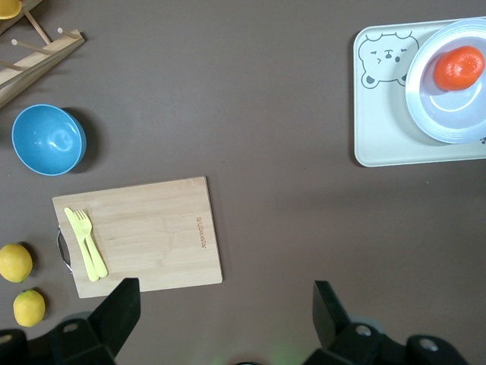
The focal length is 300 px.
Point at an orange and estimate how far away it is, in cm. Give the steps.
Pixel: (459, 68)
Endpoints: (450, 51), (468, 86)
Size in pixels = √((468 - 450)² + (86 - 51)²) = 39 px
Physical size ≈ 7.1 cm
Distance = focal length × physical size / size in pixels = 300 × 7.1 / 39 = 54.6 cm
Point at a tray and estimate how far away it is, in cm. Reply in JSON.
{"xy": [389, 138], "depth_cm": 59.6}
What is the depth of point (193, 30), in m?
0.56
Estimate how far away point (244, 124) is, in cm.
59.7
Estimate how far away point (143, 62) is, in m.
0.58
